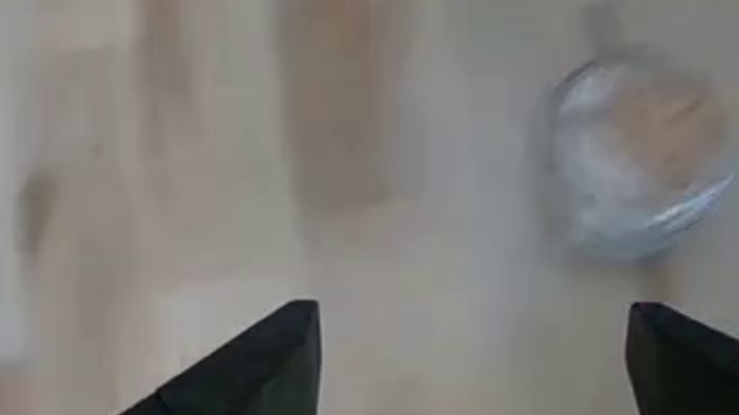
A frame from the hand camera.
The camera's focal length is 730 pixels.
Relative to the camera, point (129, 186) sits at a depth of 22.5cm.
Point (82, 380) is at a depth of 21.6cm.
Point (28, 294) and point (546, 265) differ in depth, and the closer of them is point (546, 265).
A straight line from point (451, 274) to point (28, 294) would be 12.9cm long.
The distance between the lens and point (451, 274) is 20.0cm.
Point (559, 409) lies at roughly 18.7cm from the camera.
Relative to the camera, point (598, 34) sits at a depth of 20.4cm.
